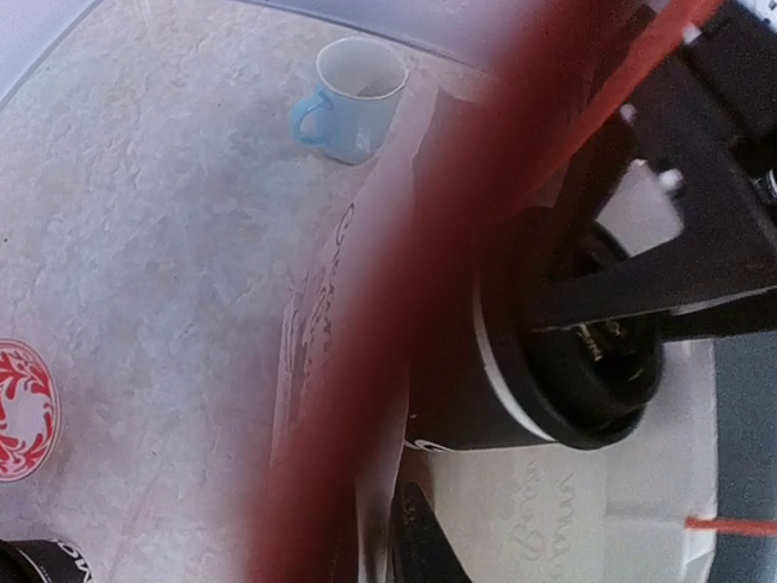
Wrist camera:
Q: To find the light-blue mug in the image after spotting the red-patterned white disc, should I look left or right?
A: right
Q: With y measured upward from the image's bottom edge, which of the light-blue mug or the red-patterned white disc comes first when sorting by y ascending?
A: the red-patterned white disc
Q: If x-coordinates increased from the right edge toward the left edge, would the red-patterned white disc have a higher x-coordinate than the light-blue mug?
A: yes
